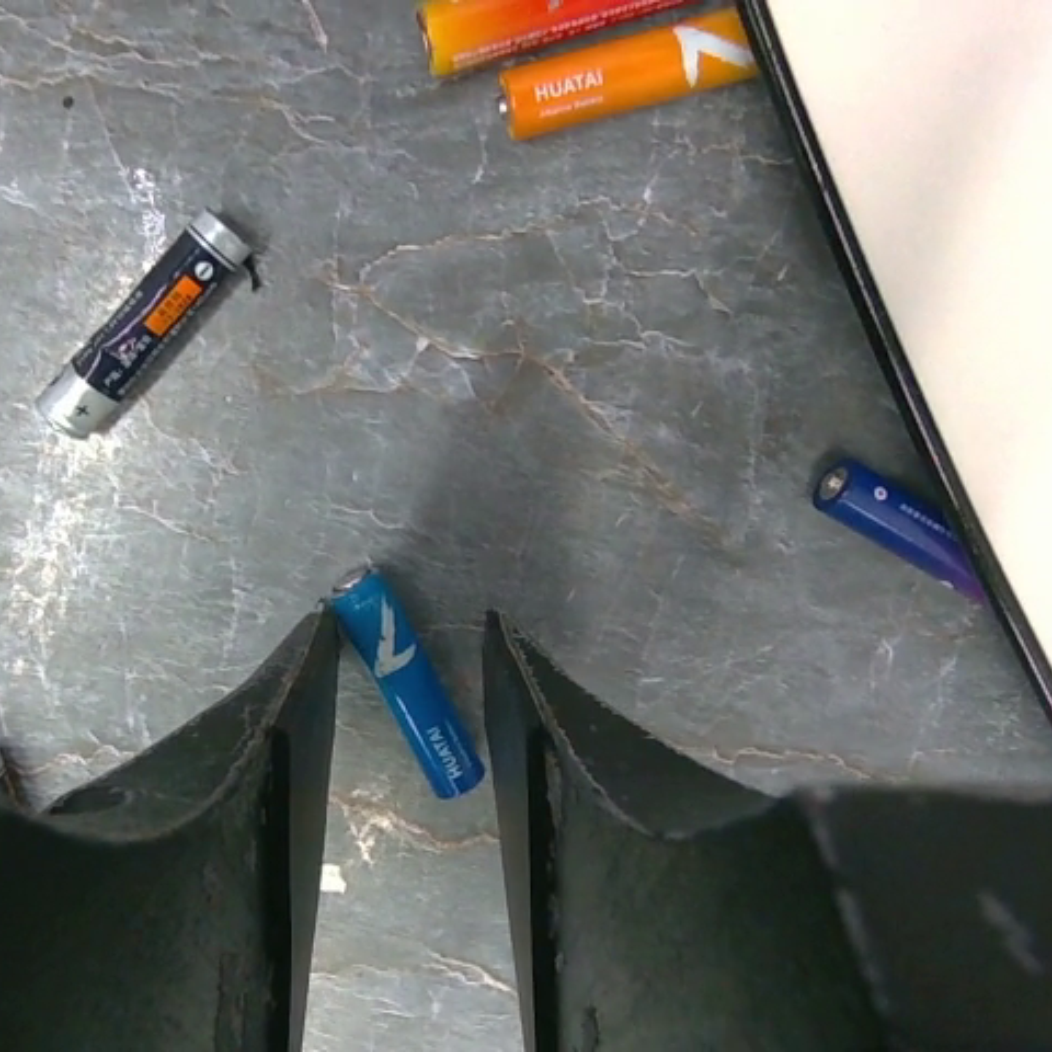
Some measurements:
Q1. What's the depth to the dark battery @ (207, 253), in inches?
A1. 5.2

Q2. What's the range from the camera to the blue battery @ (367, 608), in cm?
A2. 14.2

